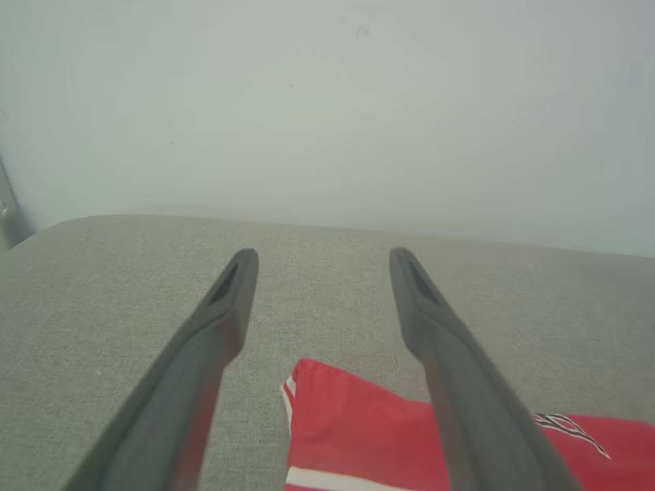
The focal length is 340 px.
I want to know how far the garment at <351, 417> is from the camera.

20.9 cm

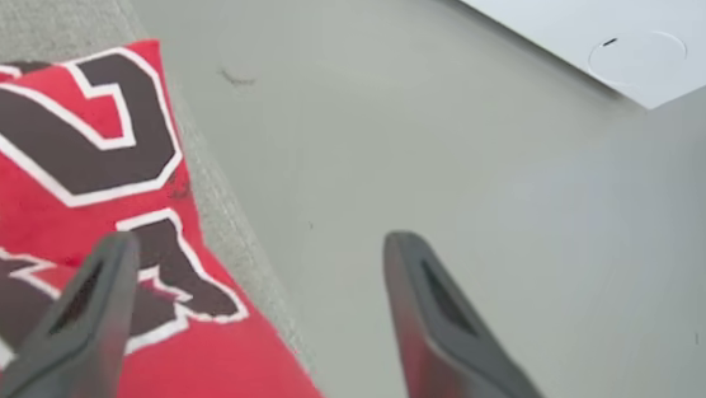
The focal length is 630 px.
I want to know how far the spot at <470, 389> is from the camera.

7.8 cm

